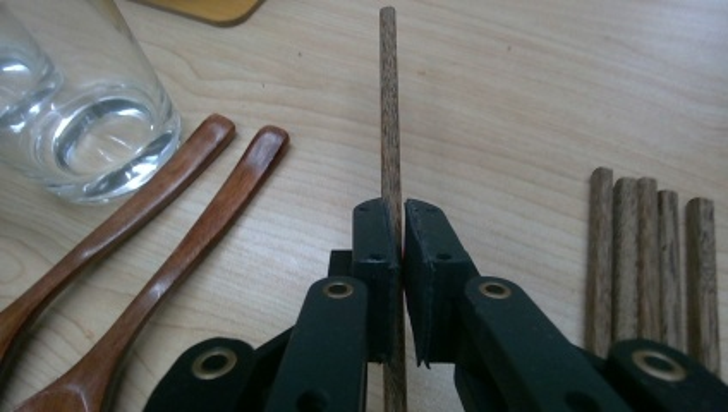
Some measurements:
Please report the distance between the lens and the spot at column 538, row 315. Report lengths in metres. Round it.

0.06 metres.

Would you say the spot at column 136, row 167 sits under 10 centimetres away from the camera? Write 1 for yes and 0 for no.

0

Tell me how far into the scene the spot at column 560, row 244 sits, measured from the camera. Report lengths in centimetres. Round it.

14 centimetres.

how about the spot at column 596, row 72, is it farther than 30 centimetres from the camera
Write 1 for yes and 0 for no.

0

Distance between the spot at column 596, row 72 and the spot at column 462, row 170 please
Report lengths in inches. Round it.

4 inches.

